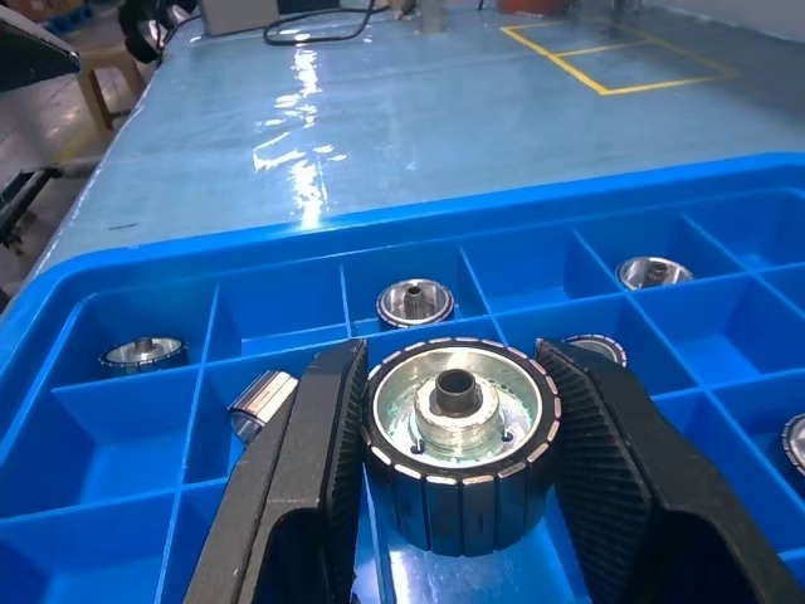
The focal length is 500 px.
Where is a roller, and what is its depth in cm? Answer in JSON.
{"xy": [459, 417], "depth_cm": 7.7}
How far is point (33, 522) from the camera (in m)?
0.142
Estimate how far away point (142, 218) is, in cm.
36.4
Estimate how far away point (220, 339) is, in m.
0.208
